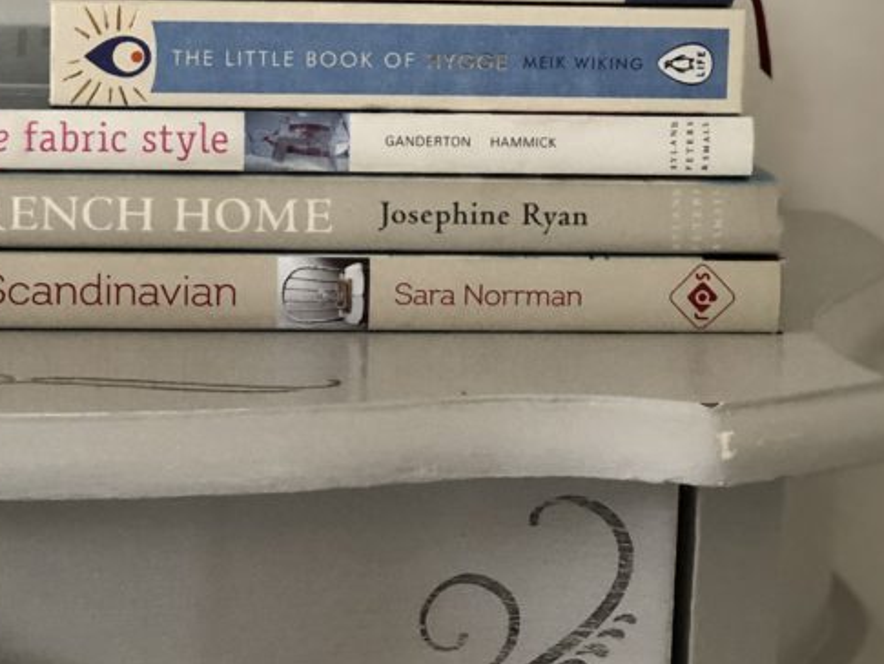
How long do you think the blue book spine at pixel column 392, row 57 is? Reply in plain English. -> About 7.2 inches.
If you stretched a string from the stack of books at pixel column 312, row 130 straight to the hardcover book at pixel column 281, row 292, how long would it be? Reply in plain English. -> My estimate is 1.7 inches.
